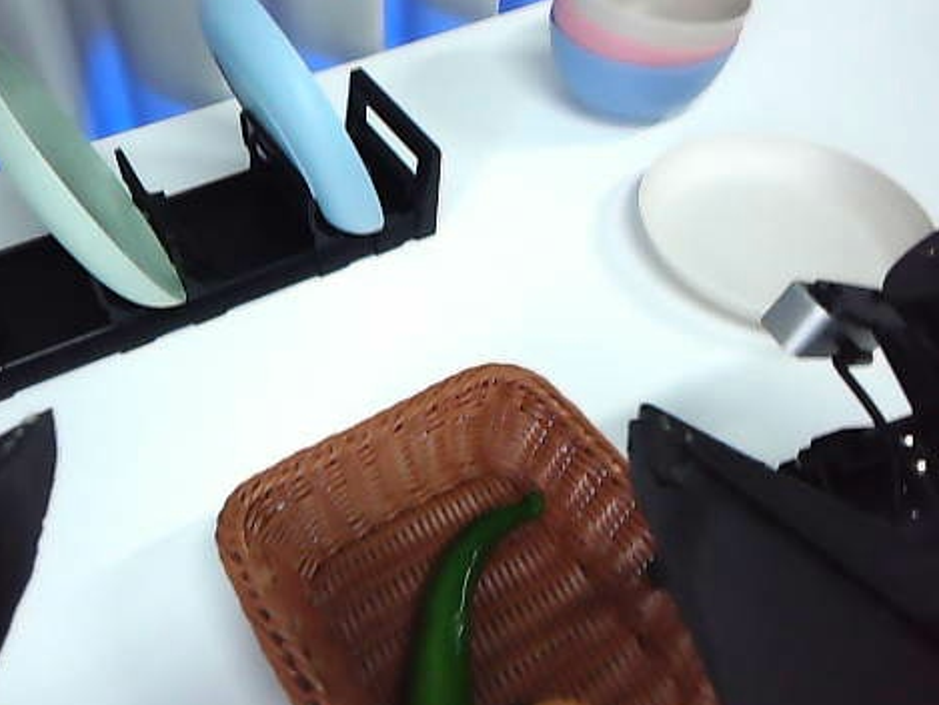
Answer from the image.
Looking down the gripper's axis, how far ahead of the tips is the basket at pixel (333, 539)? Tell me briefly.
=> The axial distance from the jaws to the basket at pixel (333, 539) is 28.8 centimeters.
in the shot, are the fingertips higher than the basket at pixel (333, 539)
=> Yes.
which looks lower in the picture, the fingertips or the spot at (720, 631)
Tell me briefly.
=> In the picture, the spot at (720, 631) appears lower than the fingertips.
